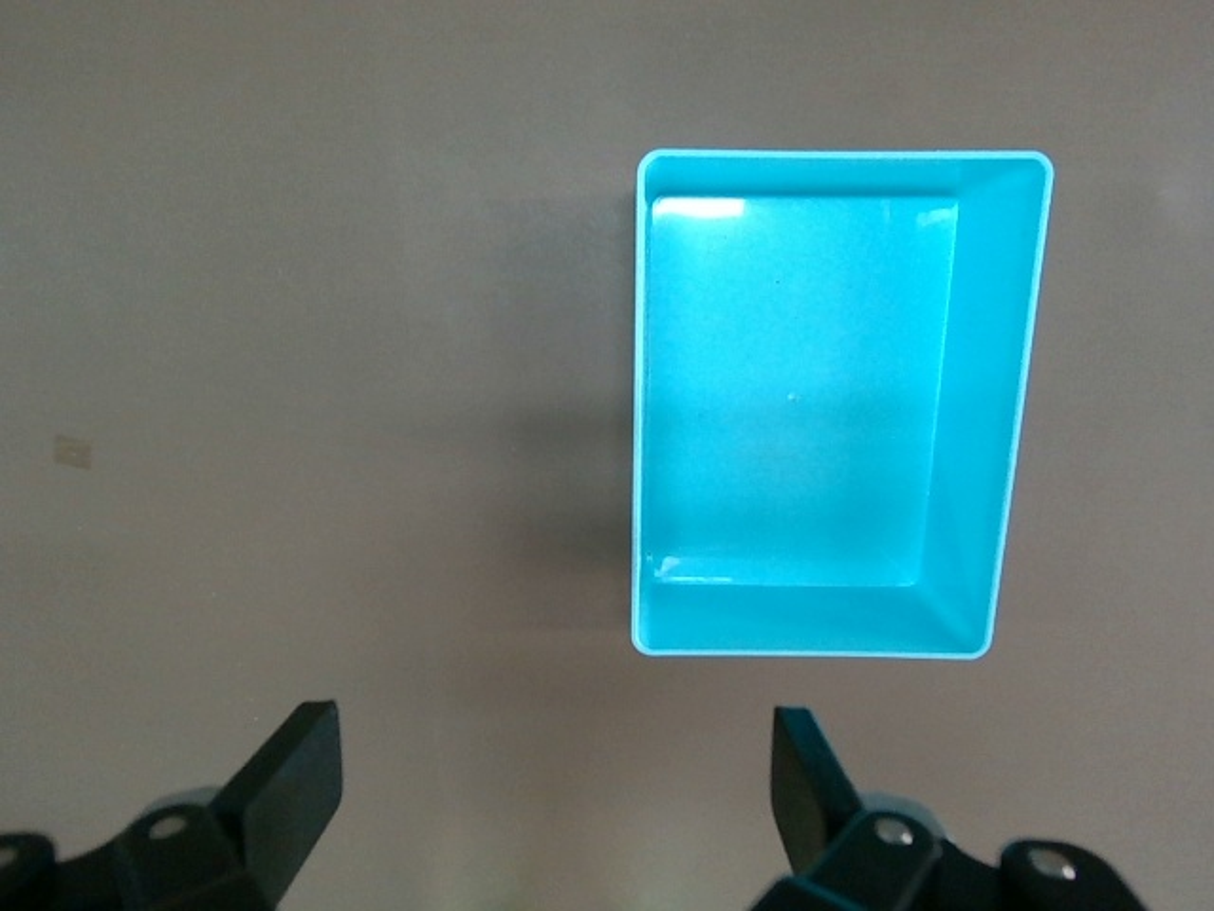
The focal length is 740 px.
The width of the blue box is 26 cm.
